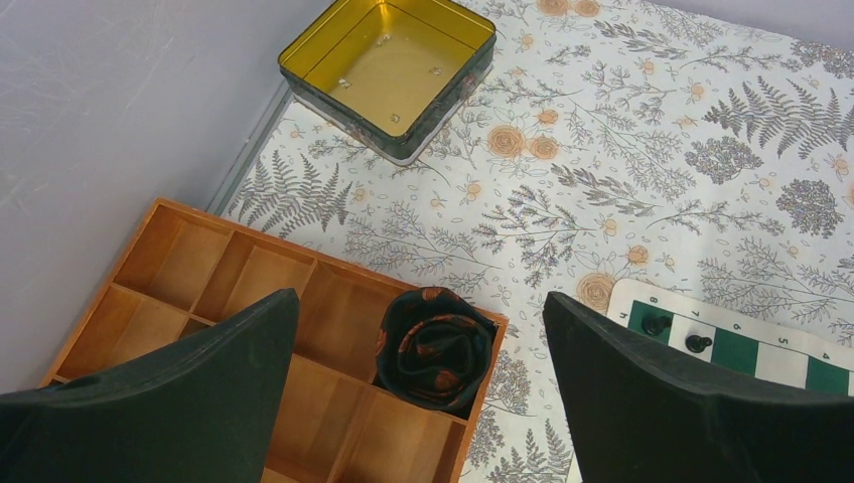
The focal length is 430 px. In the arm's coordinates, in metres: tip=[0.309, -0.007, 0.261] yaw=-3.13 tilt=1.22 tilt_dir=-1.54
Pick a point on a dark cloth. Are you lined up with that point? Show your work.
Dark cloth: at (437, 334)
Where the gripper would land if lowered straight down: (439, 358)
Gap right in the picture ≈ -0.001 m
Gap up in the picture ≈ 0.018 m
Picture right, in the arm's axes = (cos(yaw), sin(yaw)) = (cos(-3.13), sin(-3.13)) = (-1.000, -0.012)
Picture up, in the arm's axes = (-sin(yaw), cos(yaw)) = (0.012, -1.000)
Move = gap right × picture right + gap up × picture up = -0.001 × (-1.000, -0.012) + 0.018 × (0.012, -1.000) = (0.001, -0.018) m
New position = tip + move = (0.309, -0.007) + (0.001, -0.018) = (0.310, -0.025) m
Distance to move = √(0.001² + (-0.018)²) = 0.018 m
Lined up (within 0.02 m)? 0.018 < 0.02, so yes
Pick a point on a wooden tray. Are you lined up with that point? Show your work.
Wooden tray: at (182, 264)
Where the gripper would land if lowered straight down: (439, 358)
Gap right in the picture ≈ -0.254 m
Gap up in the picture ≈ 0.094 m
Picture right, in the arm's axes = (cos(yaw), sin(yaw)) = (cos(-3.13), sin(-3.13)) = (-1.000, -0.012)
Picture up, in the arm's axes = (-sin(yaw), cos(yaw)) = (0.012, -1.000)
Move = gap right × picture right + gap up × picture up = -0.254 × (-1.000, -0.012) + 0.094 × (0.012, -1.000) = (0.255, -0.091) m
New position = tip + move = (0.309, -0.007) + (0.255, -0.091) = (0.564, -0.098) m
Distance to move = √(0.255² + (-0.091)²) = 0.271 m
Lined up (within 0.02 m)? 0.271 ≥ 0.02, so no
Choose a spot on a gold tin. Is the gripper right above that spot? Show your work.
Gold tin: at (387, 60)
Where the gripper would land if lowered straight down: (439, 358)
Gap right in the picture ≈ -0.060 m
Gap up in the picture ≈ 0.341 m
Picture right, in the arm's axes = (cos(yaw), sin(yaw)) = (cos(-3.13), sin(-3.13)) = (-1.000, -0.012)
Picture up, in the arm's axes = (-sin(yaw), cos(yaw)) = (0.012, -1.000)
Move = gap right × picture right + gap up × picture up = -0.060 × (-1.000, -0.012) + 0.341 × (0.012, -1.000) = (0.064, -0.340) m
New position = tip + move = (0.309, -0.007) + (0.064, -0.340) = (0.373, -0.347) m
Distance to move = √(0.064² + (-0.340)²) = 0.346 m
Lined up (within 0.02 m)? 0.346 ≥ 0.02, so no
